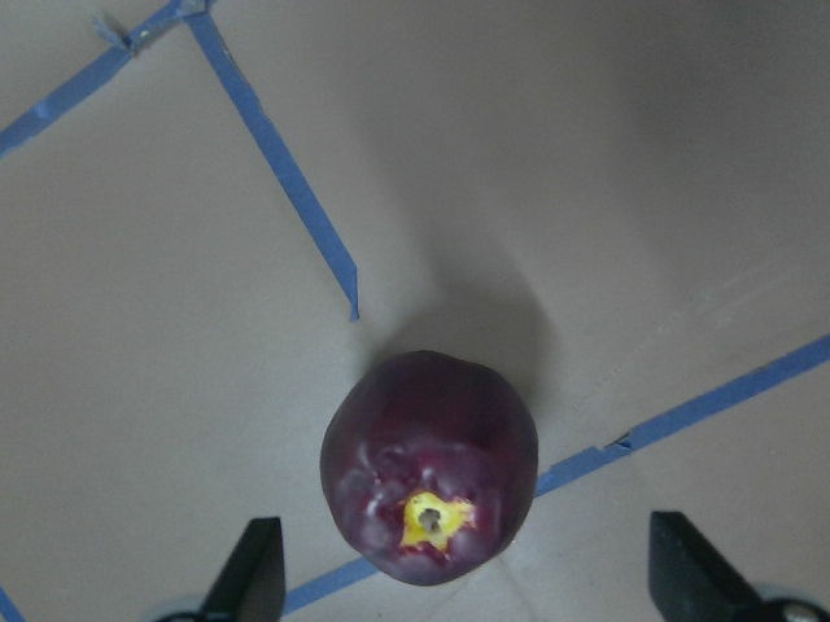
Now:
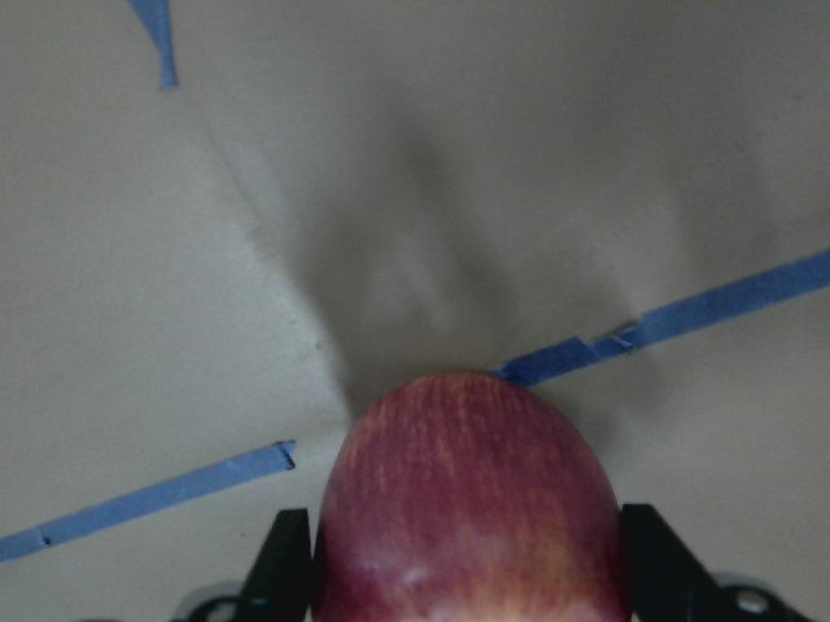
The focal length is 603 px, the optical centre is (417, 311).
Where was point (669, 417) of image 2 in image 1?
[665, 499]
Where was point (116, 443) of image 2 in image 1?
[298, 544]
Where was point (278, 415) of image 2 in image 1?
hidden
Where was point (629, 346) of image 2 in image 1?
[628, 450]
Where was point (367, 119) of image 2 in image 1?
[459, 328]
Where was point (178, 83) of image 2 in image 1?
[359, 317]
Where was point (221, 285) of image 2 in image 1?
hidden
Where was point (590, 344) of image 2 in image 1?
[603, 450]
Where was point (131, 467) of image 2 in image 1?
[306, 562]
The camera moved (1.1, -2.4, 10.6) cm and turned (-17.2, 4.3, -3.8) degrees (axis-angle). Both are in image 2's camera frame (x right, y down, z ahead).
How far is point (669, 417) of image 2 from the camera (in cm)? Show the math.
In image 1: (665, 499)
Lens distortion: small
Without the rotation = (665, 499) rotated by (17.2, -4.3, 3.8) degrees = (597, 323)
Parallax in y = 323 - 417 = -94 px
Pixels from centre = 323 - 311 = 12 px
Depth = (focal length * move down - pixels from centre * move ahead) / parallax = (603 * (-2.4) - 12 * 10.6) / (-94) = (-1447.2 - 127.2) / (-94) = -1574.4 / (-94) = 16.7 cm
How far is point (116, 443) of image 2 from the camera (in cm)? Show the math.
In image 1: (298, 544)
Lens distortion: small
Without the rotation = (298, 544) rotated by (17.2, -4.3, 3.8) degrees = (250, 345)
Parallax in x = 250 - 116 = 134 px
Pixels from centre = 250 - 417 = -167 px
Depth = (focal length * move right - pixels from centre * move ahead) / parallax = (603 * 1.1 - (-167) * 10.6) / 134 = (663.3 - (-1770.2)) / 134 = 2433.5 / 134 = 18.2 cm
